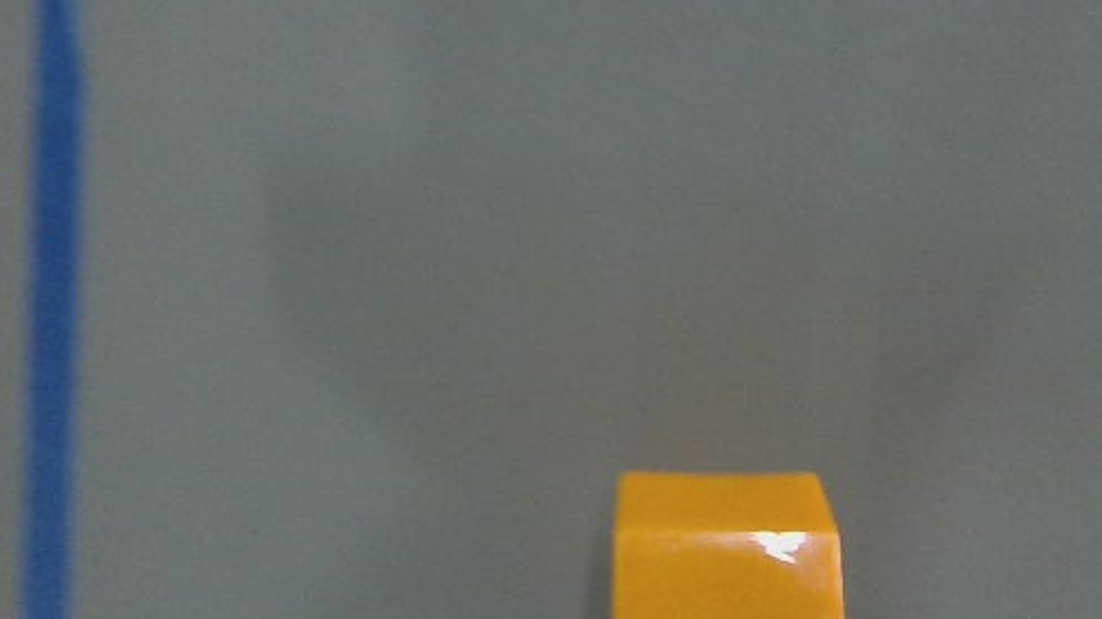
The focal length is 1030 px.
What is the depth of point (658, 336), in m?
0.19
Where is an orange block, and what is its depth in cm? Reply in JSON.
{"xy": [729, 611], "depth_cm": 12.9}
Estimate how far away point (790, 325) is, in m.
0.19
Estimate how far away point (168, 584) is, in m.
0.20
